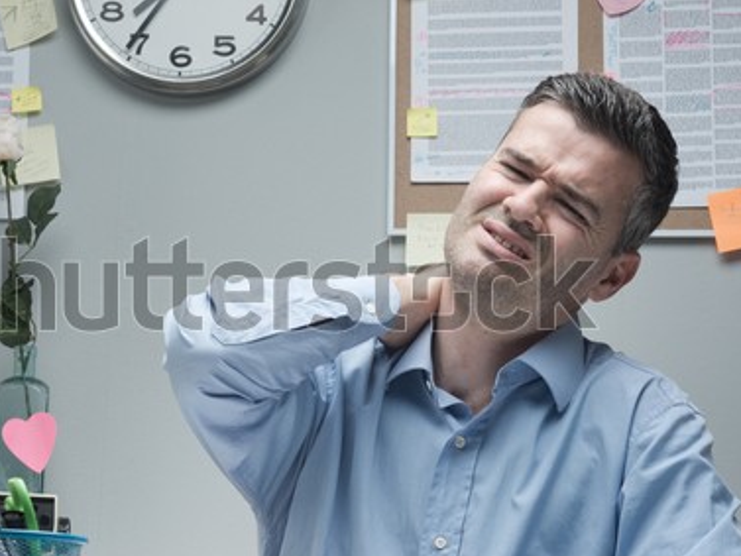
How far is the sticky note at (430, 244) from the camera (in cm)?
268.4
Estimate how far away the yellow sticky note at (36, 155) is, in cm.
278.3
